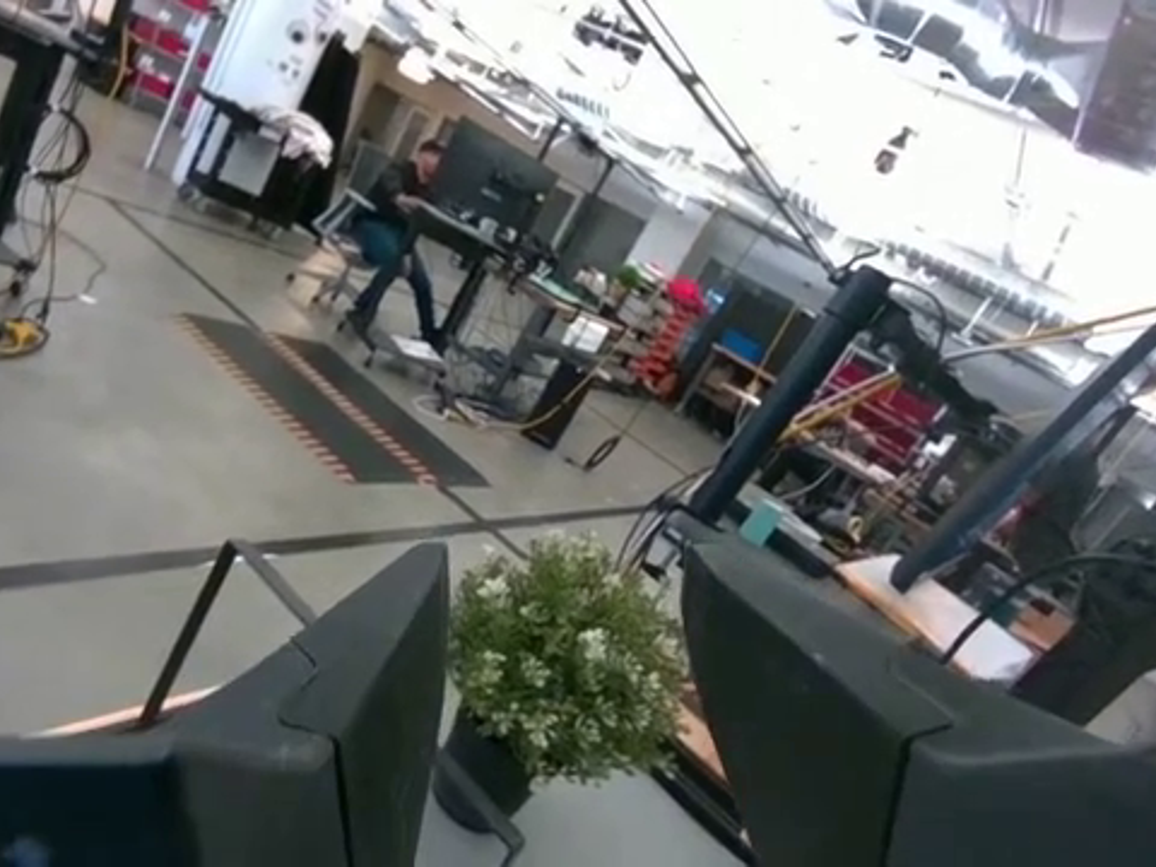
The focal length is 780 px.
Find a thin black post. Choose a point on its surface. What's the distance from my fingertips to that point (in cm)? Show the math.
Where the fingertips would meet: pixel (570, 577), depth ≈ 11.0 cm
Thin black post: pixel (858, 302), depth ≈ 94.8 cm
Forward = object depth - fingertip depth = 94.8 - 11.0 = 83.8 cm
Right of the fingertips ≈ 43.0 cm
Down from the fingertips ≈ -18.8 cm
Straight-line distance = √(forward² + right² + down²) = √(83.8² + 43.0² + (-18.8)²) = 96.0 cm
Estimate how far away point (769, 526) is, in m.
1.060
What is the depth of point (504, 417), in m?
4.562
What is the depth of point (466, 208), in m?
3.785
